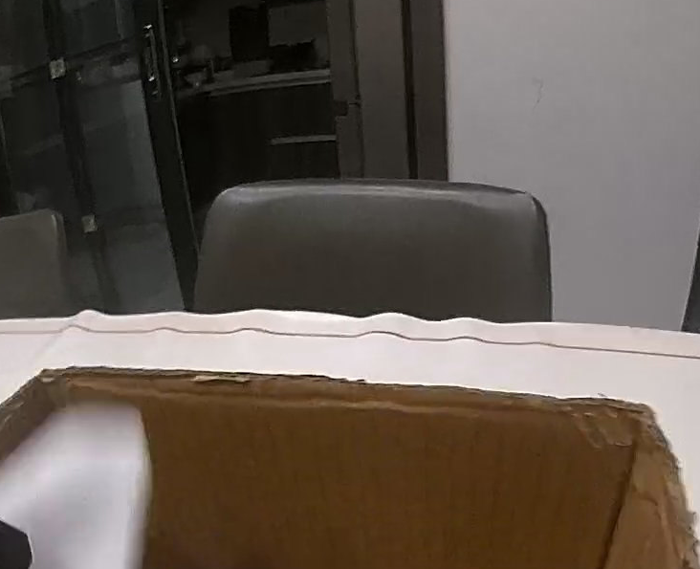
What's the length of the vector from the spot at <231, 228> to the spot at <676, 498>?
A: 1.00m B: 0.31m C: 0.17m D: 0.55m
D
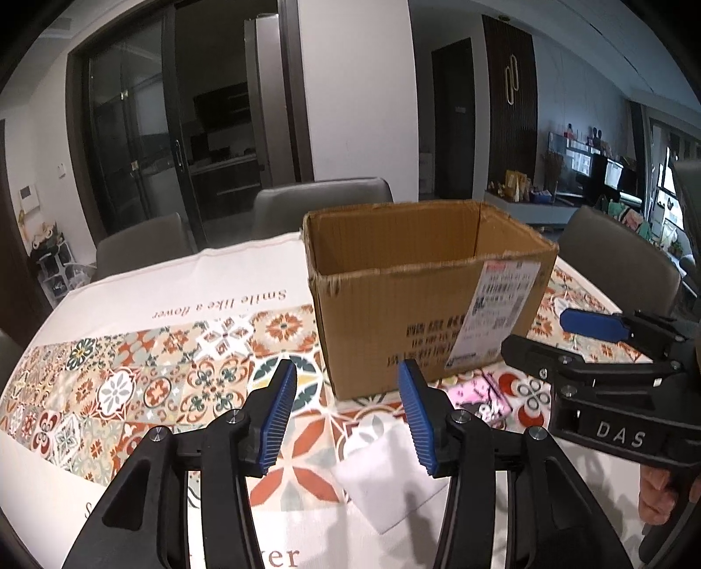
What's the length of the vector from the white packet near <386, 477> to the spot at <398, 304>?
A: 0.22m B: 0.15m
B
